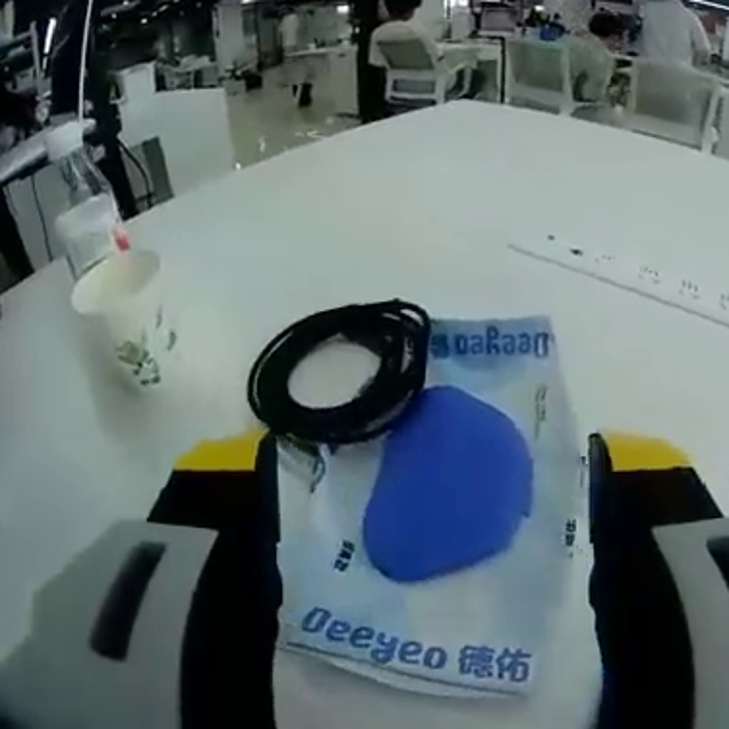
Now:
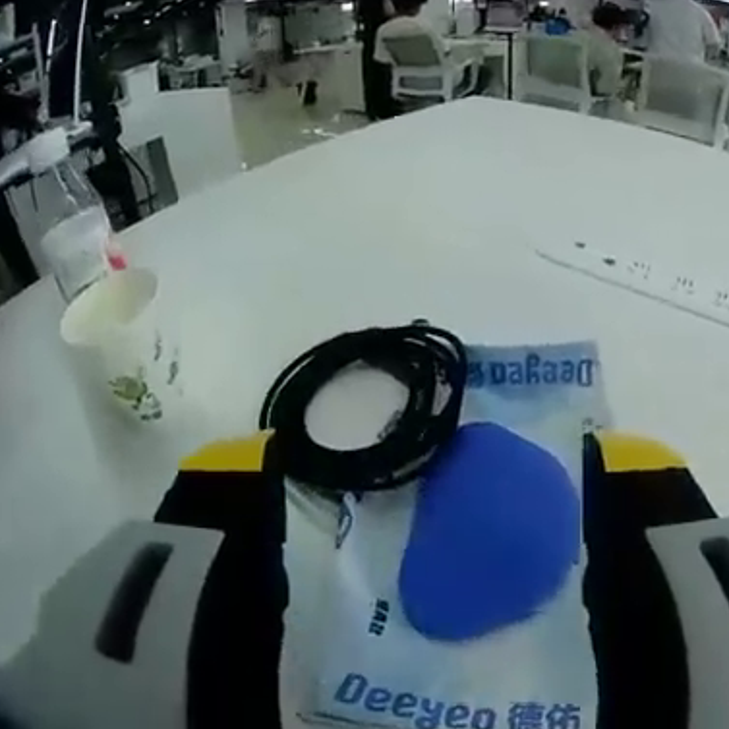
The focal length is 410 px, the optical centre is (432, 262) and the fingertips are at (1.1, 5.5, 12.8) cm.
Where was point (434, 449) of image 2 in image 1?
[400, 408]
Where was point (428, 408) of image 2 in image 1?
[396, 373]
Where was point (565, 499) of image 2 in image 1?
[518, 458]
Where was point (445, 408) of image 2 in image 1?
[408, 370]
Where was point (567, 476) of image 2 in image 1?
[521, 437]
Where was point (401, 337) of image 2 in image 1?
[378, 312]
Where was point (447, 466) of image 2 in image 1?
[412, 424]
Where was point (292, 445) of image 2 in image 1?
[276, 408]
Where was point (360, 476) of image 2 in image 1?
[334, 430]
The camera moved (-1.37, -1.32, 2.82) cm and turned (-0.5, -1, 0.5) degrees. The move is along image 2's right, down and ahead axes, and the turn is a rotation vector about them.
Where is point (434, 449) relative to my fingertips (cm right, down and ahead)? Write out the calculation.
Match in image 1: (400, 408)
Lens distortion: too large to triangulate
Depth ≈ 18.1 cm
Right of the camera ≈ 0.1 cm
Down from the camera ≈ 8.9 cm
Offset = (right, down, depth) − fingertips = (0.1, 8.9, 18.1) − (1.1, 5.5, 12.8) = (-1.0, 3.4, 5.3) cm
Would closing now pinch that exact spot? no
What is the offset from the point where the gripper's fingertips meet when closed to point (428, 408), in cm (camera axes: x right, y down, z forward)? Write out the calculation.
Match in image 1: (396, 373)
Lens distortion: too large to triangulate
Depth ≈ 19.7 cm
Right of the camera ≈ -0.2 cm
Down from the camera ≈ 7.4 cm
Offset = (right, down, depth) − fingertips = (-0.2, 7.4, 19.7) − (1.1, 5.5, 12.8) = (-1.3, 1.9, 6.9) cm
Would closing now pinch that exact spot? no
